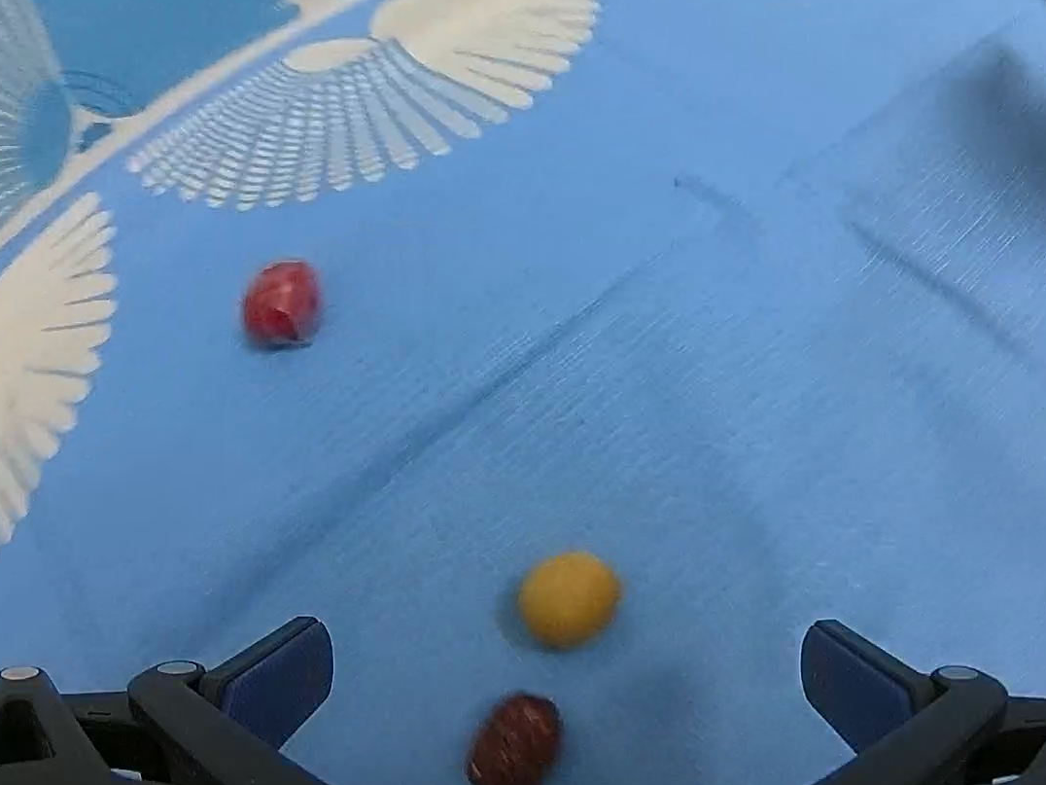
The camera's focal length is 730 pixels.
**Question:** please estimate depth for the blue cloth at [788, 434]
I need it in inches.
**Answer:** That's 8.4in.

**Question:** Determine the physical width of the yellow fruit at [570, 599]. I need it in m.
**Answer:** I'd put it at 0.028m.

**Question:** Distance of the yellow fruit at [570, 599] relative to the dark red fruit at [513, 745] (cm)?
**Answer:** approx 4.1cm

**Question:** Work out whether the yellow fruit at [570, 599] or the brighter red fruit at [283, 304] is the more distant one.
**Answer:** It's the brighter red fruit.

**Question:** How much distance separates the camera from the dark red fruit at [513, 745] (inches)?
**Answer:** Somewhere near 6.9in.

